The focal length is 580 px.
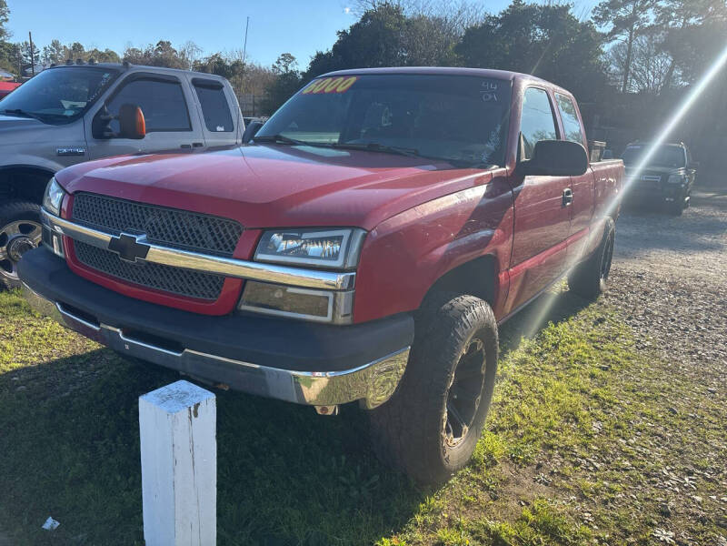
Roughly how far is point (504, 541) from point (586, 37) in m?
29.1

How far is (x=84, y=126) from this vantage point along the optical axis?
198 inches

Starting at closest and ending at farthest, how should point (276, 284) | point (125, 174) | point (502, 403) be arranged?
point (276, 284), point (125, 174), point (502, 403)

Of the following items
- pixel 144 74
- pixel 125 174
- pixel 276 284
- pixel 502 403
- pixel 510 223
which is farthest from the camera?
pixel 144 74

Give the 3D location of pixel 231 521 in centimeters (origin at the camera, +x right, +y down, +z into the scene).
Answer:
(-56, 105, 245)

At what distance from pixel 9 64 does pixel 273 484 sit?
76.3 meters

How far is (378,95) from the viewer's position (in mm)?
3709

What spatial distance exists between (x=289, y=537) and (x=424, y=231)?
1.38 metres

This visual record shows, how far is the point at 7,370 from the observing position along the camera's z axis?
3680 millimetres

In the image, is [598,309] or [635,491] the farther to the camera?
[598,309]

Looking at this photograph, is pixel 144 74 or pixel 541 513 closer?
pixel 541 513

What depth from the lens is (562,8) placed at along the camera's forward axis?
27.6 meters

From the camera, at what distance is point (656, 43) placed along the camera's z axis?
30.4 meters

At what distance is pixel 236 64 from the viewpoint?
1173 inches

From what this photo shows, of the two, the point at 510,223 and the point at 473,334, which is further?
the point at 510,223

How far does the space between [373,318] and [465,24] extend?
38254 mm

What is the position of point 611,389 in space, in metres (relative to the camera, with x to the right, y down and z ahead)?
(1.75, 0.82, 4.12)

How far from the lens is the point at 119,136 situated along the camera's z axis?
5.19 metres

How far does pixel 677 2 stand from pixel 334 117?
110 ft

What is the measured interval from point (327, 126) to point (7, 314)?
295cm

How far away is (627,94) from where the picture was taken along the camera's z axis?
2841 centimetres

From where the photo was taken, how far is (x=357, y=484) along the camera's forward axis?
2771mm

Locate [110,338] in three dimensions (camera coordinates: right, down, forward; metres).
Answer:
(-1.04, 0.27, 2.38)
